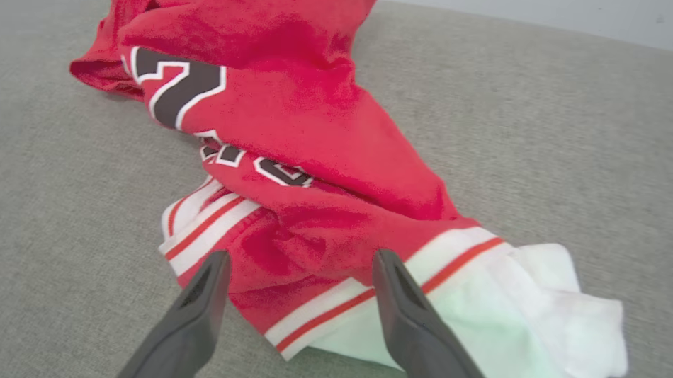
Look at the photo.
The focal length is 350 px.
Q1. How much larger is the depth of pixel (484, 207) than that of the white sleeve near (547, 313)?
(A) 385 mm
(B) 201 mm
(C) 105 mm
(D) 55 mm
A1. (D)

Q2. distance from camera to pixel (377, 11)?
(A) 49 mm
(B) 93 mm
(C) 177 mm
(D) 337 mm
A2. (D)

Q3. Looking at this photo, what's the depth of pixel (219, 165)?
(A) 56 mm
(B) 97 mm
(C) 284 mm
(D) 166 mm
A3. (D)

